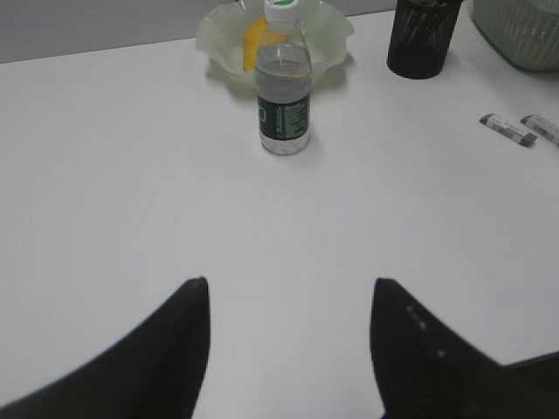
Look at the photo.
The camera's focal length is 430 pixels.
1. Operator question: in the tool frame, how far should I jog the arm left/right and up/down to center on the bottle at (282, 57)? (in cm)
0.2 to the left, then 4.7 up
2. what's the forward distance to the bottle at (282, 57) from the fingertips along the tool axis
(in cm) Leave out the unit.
33.8
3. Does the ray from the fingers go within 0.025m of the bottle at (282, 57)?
No.
